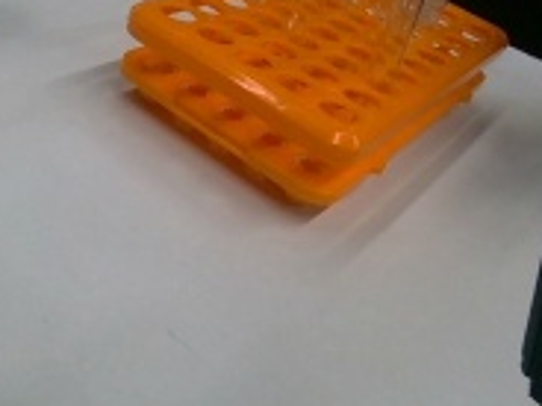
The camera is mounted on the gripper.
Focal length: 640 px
### Compare the depth of point (33,95) and point (331,336); which is closer to the camera?
point (331,336)

### Compare the depth of point (154,325) and point (184,183); which is closer to the camera?
point (154,325)

### distance camera point (219,169)
Give it in mm.
297 millimetres

### From this vantage point, how far off is point (505,280), in mm?
309 millimetres

### Point (313,30): less than 100 millimetres from camera? Write 1 for yes and 0 for no.
0

### How far does point (331,336) sit from point (313,30), in mm?
167 millimetres

### How much is the distance from point (219,169) to point (505,280), in mm?
138 millimetres

